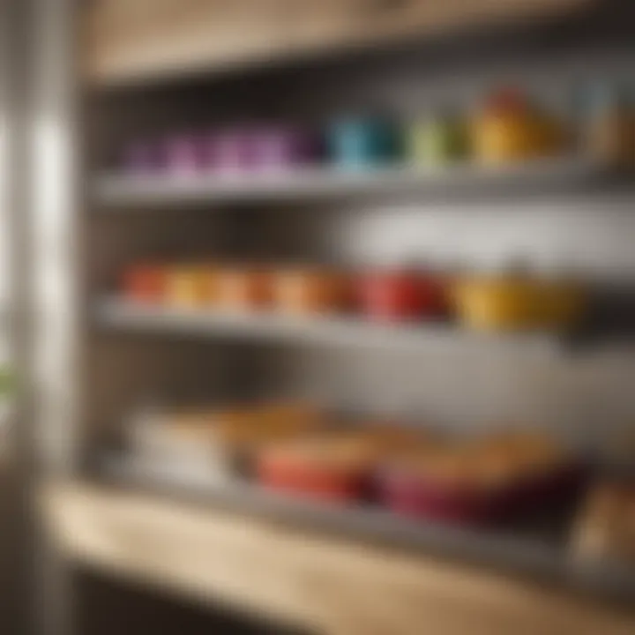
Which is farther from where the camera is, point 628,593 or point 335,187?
point 335,187

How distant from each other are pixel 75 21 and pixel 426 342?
0.88m

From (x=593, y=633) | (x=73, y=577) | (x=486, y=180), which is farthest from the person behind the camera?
(x=73, y=577)

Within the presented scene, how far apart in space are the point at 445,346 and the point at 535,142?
1.16 feet

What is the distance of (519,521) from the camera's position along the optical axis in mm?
1964

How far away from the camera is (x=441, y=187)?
2.11m

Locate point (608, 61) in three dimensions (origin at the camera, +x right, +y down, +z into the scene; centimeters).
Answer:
(45, -40, 215)

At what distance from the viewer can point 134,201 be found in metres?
2.42

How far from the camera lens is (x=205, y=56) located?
7.29 feet

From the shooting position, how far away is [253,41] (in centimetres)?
215

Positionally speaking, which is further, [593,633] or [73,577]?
[73,577]

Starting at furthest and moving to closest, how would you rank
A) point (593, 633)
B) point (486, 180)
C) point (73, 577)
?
point (73, 577)
point (486, 180)
point (593, 633)

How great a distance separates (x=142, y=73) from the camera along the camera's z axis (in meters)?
2.35

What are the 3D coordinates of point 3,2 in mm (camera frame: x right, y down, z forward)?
(-561, -564, 2482)

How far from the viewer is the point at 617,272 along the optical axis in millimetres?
2158

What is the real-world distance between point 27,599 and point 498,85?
123cm

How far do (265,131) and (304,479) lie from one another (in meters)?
0.59

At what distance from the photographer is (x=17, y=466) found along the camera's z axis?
8.08ft

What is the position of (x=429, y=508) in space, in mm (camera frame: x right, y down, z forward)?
(158, 270, 1961)

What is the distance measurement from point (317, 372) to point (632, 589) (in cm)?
102

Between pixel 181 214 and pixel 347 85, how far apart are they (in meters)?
0.40

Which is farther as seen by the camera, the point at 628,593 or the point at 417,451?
the point at 417,451

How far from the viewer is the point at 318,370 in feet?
8.55
